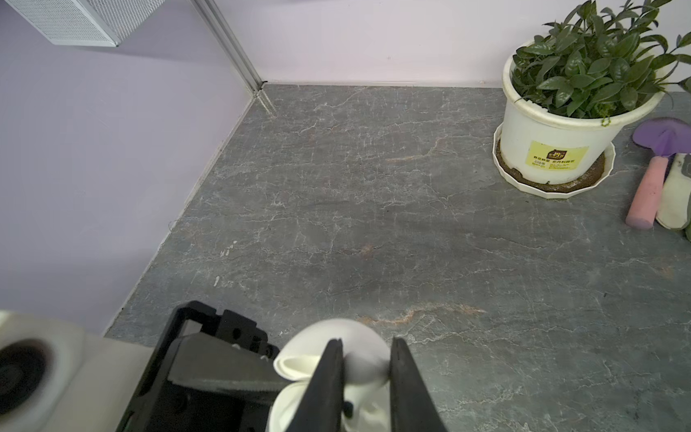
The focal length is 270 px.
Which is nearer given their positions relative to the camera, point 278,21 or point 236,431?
point 236,431

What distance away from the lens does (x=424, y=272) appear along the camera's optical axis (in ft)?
1.325

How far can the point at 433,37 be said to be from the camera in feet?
1.705

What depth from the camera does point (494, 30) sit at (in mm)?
471

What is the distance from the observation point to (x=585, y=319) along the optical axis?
322mm

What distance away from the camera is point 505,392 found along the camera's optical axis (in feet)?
1.041

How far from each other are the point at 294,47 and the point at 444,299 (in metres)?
0.616

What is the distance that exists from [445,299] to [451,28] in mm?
460

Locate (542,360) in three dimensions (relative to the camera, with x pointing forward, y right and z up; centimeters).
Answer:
(31.9, 23.3, -15.8)

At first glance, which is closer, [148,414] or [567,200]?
[148,414]

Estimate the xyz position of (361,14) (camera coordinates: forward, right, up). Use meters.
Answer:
(0.535, 0.033, 0.380)

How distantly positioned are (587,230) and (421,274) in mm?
234

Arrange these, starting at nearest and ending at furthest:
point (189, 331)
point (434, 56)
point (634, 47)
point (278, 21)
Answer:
point (189, 331) < point (634, 47) < point (434, 56) < point (278, 21)

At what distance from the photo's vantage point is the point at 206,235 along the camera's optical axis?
22.19 inches

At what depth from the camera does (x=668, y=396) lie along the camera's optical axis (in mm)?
274

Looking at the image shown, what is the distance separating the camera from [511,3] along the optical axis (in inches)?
16.98

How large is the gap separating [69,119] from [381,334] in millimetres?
582

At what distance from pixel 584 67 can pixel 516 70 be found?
9.6 centimetres

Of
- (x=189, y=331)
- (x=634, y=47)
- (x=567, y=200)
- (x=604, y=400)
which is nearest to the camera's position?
(x=189, y=331)

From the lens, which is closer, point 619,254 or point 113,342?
point 113,342

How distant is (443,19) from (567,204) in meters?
0.373

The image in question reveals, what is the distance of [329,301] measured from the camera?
1.405 ft

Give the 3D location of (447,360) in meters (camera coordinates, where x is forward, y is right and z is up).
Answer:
(0.349, 0.130, -0.169)
